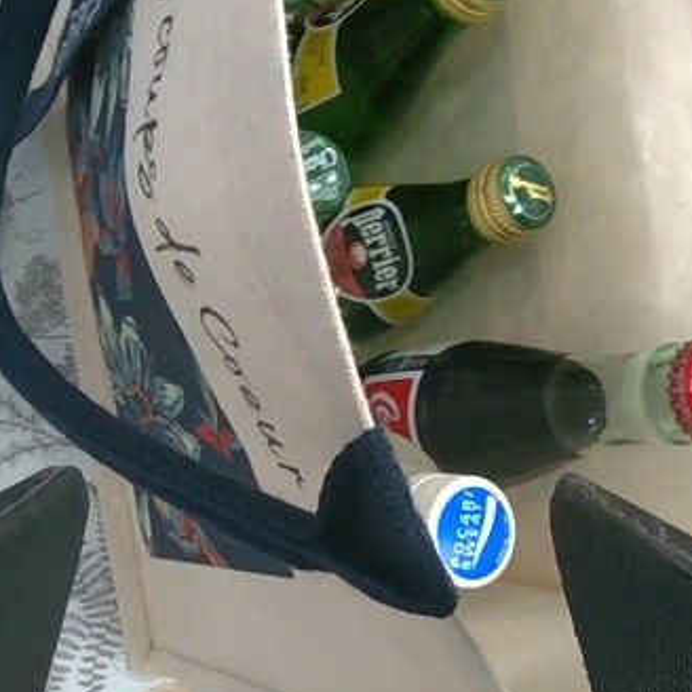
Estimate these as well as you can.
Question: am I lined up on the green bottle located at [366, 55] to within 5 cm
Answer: yes

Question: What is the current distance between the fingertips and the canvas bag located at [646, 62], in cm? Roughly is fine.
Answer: 19 cm

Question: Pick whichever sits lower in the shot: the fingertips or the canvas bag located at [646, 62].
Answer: the fingertips

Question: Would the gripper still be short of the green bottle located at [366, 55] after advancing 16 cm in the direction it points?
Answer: yes

